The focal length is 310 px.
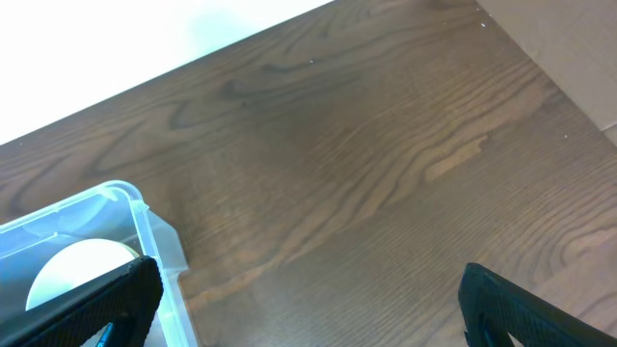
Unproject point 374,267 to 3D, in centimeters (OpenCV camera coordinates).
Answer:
(8.8, 12.2, 40.1)

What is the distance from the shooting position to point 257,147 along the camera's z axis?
45.5cm

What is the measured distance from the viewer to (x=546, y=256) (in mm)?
403

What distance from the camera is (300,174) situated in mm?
442

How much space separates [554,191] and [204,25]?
548 millimetres

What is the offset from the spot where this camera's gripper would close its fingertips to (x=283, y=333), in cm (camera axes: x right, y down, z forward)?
(-2.6, 16.0, 28.2)

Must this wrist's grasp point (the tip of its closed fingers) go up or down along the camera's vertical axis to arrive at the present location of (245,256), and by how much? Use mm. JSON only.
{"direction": "down", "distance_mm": 75}

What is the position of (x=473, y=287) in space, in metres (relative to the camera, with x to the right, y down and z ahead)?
(0.049, 0.034, 0.090)

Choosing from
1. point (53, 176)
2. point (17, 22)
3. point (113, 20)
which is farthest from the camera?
point (53, 176)

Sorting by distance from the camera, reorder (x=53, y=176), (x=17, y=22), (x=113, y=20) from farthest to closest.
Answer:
1. (x=53, y=176)
2. (x=113, y=20)
3. (x=17, y=22)

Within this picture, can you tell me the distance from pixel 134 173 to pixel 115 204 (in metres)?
0.141

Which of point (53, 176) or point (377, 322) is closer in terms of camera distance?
point (377, 322)

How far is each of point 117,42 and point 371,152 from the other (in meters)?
0.370

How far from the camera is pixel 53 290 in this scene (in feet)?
1.103

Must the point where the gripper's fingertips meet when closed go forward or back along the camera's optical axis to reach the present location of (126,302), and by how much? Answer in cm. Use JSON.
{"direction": "back", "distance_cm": 2.0}

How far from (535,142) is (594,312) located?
230mm

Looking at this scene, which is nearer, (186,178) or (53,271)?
(53,271)

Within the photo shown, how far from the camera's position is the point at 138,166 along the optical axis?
0.447 m

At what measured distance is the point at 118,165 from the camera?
1.470 feet

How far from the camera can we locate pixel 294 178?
0.440 meters

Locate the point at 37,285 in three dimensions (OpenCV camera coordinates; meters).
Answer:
(-0.282, 0.119, 0.325)

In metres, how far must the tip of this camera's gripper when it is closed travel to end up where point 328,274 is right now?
0.320

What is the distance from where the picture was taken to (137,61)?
1.455ft

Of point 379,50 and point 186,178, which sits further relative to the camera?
point 379,50

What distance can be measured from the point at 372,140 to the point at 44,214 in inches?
15.35

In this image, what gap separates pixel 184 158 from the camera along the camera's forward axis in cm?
45.1

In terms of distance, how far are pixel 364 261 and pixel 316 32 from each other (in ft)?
1.225
